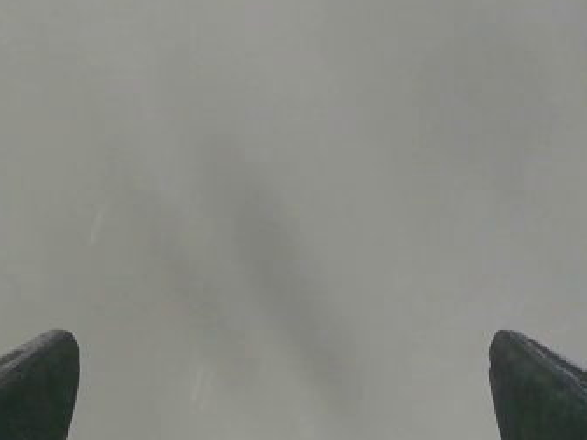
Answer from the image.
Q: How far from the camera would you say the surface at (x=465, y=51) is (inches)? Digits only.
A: 12.1
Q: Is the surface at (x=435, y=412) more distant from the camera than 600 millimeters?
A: no
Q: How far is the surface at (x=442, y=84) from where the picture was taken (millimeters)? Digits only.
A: 308
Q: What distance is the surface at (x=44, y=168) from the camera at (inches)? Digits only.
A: 12.5
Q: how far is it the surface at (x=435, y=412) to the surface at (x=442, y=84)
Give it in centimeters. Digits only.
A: 14.5
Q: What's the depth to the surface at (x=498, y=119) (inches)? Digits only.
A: 12.0
